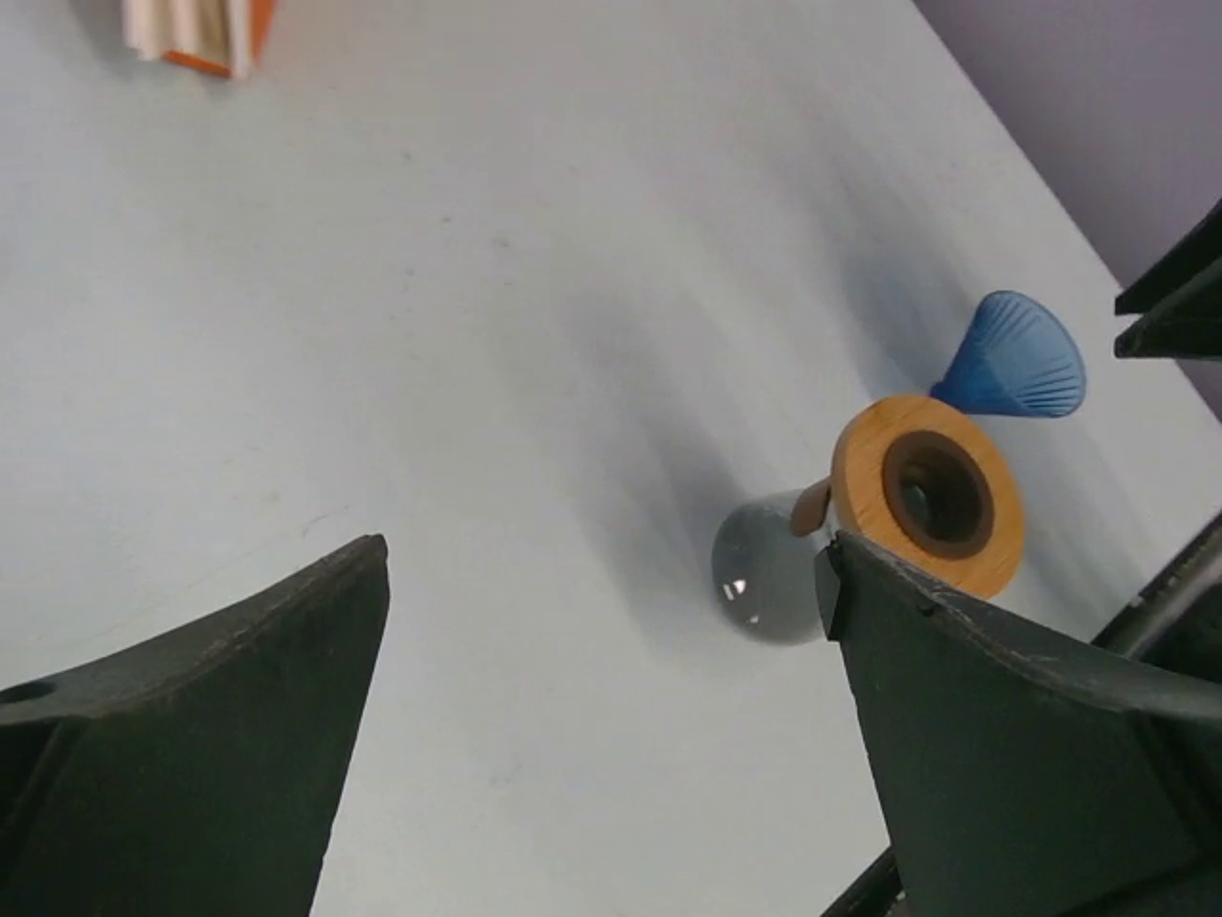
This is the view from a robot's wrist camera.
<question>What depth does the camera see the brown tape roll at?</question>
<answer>Roughly 35 cm</answer>
